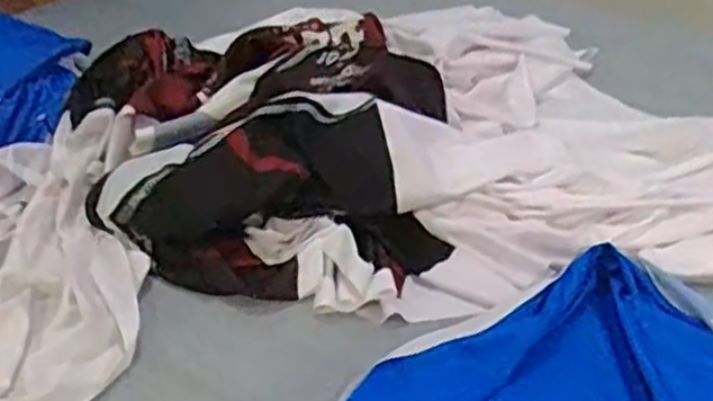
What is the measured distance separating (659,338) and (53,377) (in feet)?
1.381

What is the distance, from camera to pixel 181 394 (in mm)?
565

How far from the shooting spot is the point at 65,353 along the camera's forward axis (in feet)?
1.911

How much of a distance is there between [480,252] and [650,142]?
25.8cm

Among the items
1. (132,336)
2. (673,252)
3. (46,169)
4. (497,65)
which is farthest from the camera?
(497,65)

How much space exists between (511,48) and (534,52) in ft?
0.091

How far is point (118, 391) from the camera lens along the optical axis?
0.561 m

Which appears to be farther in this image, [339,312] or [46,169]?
[46,169]

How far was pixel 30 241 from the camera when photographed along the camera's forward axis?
2.363 ft

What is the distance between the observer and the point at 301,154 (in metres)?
0.702

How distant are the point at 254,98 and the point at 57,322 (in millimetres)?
266

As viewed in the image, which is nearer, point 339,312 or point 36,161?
point 339,312

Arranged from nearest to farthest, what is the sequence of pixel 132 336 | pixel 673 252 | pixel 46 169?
pixel 132 336
pixel 673 252
pixel 46 169

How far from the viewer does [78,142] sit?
0.756 meters

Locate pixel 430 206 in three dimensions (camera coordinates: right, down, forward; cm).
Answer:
(6.1, 0.6, 70.9)

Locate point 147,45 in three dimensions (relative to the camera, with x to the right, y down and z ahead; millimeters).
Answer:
(-205, -150, 822)

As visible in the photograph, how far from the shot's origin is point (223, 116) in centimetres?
76.8

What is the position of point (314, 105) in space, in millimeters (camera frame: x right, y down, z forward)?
(-38, -81, 730)

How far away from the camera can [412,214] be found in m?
0.703

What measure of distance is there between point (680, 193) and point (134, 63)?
20.01 inches

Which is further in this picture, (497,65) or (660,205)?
(497,65)

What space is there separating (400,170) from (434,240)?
0.216 ft

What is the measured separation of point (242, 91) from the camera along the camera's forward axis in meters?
0.778
